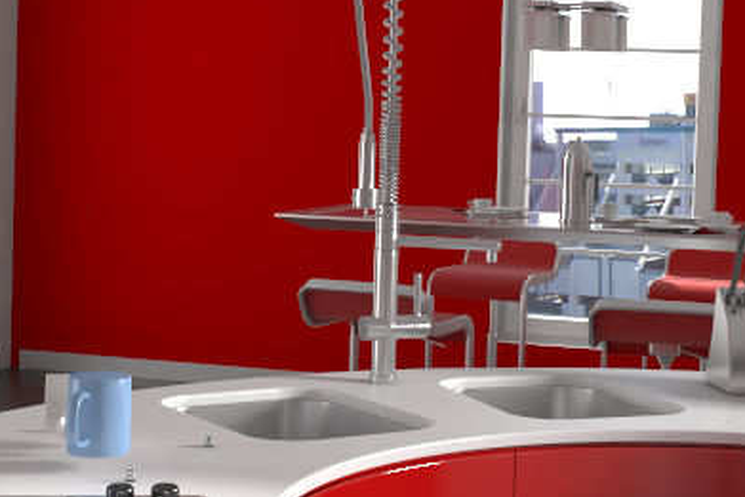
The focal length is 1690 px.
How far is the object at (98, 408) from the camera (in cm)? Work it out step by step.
Edge pixels: (97, 370), (97, 457)
Real size ≈ 11.3 cm
Apparent size = 457 - 370 = 87 px
Distance from the camera = focal length * real size / apparent size = 1690 * 11.3 / 87 = 219.5 cm
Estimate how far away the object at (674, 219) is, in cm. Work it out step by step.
Edge pixels: (639, 219), (702, 220)
Real size ≈ 22.0 cm
Apparent size = sqrt((702 - 639)^2 + (220 - 219)^2) = 63 px
Distance from the camera = focal length * real size / apparent size = 1690 * 22.0 / 63 = 590.2 cm
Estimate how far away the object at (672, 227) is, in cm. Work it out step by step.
Edge pixels: (634, 225), (701, 228)
Real size ≈ 21.3 cm
Apparent size = sqrt((701 - 634)^2 + (228 - 225)^2) = 67 px
Distance from the camera = focal length * real size / apparent size = 1690 * 21.3 / 67 = 537.3 cm
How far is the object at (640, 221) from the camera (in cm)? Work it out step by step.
Edge pixels: (601, 220), (671, 220)
Real size ≈ 23.4 cm
Apparent size = 671 - 601 = 70 px
Distance from the camera = focal length * real size / apparent size = 1690 * 23.4 / 70 = 564.9 cm
